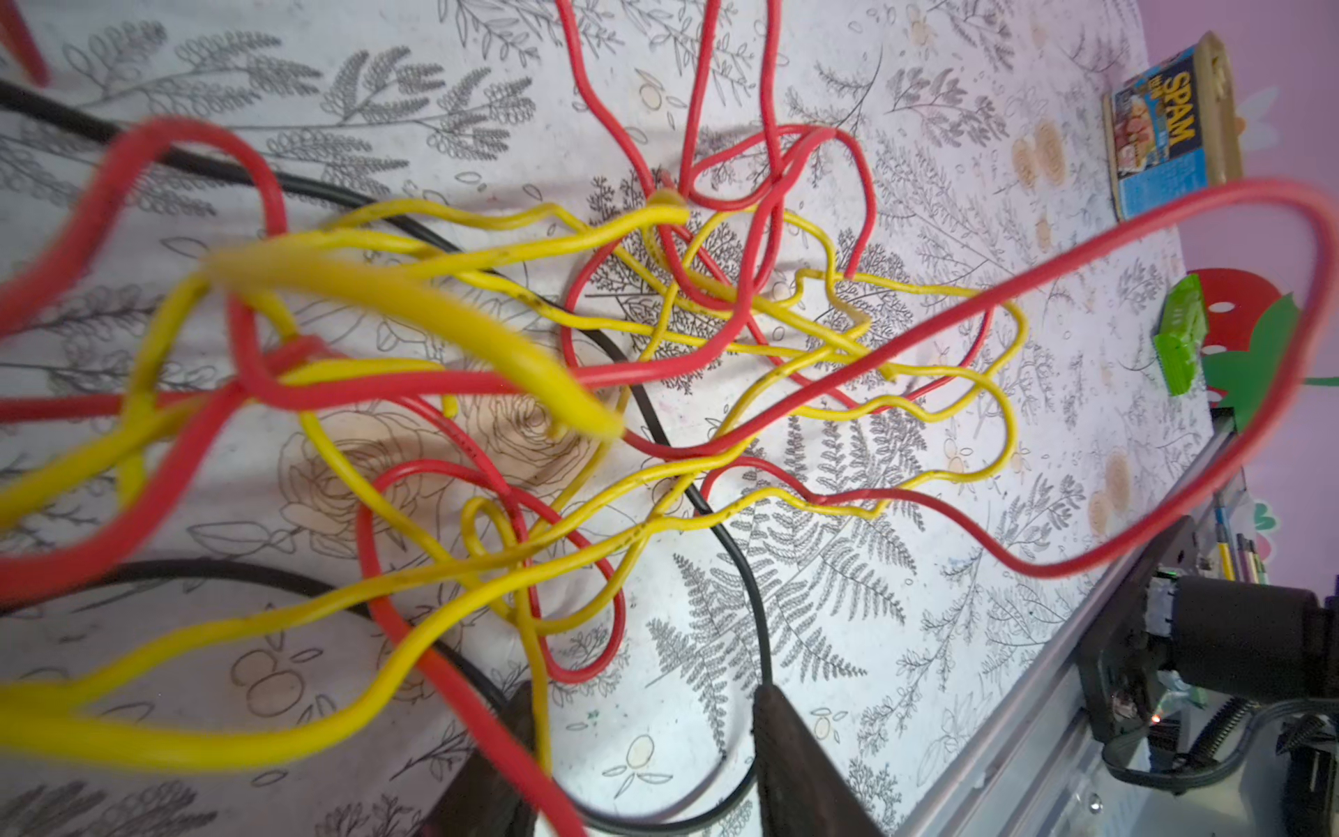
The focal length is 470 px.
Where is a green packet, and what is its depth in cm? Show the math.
Pixel: (1181, 333)
Opposite edges: (1169, 391), (1194, 273)
Size in the image = sqrt((1194 - 1169)^2 + (391 - 273)^2) = 121 px
Physical size ≈ 9.3 cm
Distance = focal length * physical size / size in the image = 470 * 9.3 / 121 = 36.1 cm
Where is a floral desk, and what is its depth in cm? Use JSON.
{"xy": [942, 653], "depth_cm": 20.3}
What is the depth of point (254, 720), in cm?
9.1
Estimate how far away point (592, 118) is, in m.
0.134
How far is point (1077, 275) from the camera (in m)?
0.297
